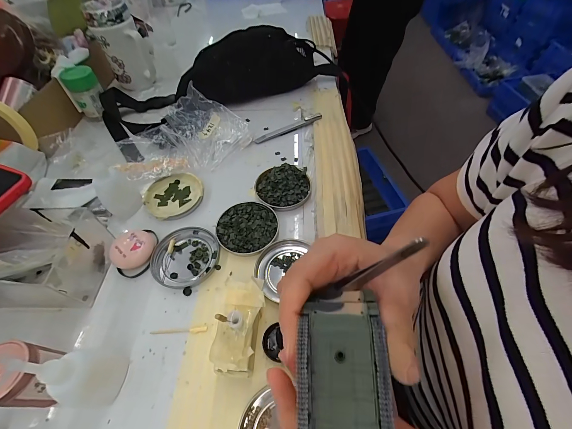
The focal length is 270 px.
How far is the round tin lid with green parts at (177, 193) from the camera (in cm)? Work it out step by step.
Edges: (143, 197), (203, 196)
Physical size ≈ 8.4 cm
Size in pixels = √((203 - 143)² + (197 - 196)²) = 60 px
Depth = focal length × physical size / size in pixels = 270 × 8.4 / 60 = 37.8 cm
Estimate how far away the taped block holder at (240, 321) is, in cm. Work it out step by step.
Edges: (253, 277), (235, 374)
Physical size ≈ 9.6 cm
Size in pixels = √((253 - 235)² + (374 - 277)²) = 99 px
Depth = focal length × physical size / size in pixels = 270 × 9.6 / 99 = 26.2 cm
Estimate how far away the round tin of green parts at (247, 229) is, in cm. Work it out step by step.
Edges: (215, 228), (278, 228)
Physical size ≈ 8.0 cm
Size in pixels = 278 - 215 = 63 px
Depth = focal length × physical size / size in pixels = 270 × 8.0 / 63 = 34.3 cm
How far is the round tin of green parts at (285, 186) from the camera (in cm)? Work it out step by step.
Edges: (254, 186), (310, 186)
Physical size ≈ 8.1 cm
Size in pixels = 310 - 254 = 56 px
Depth = focal length × physical size / size in pixels = 270 × 8.1 / 56 = 39.1 cm
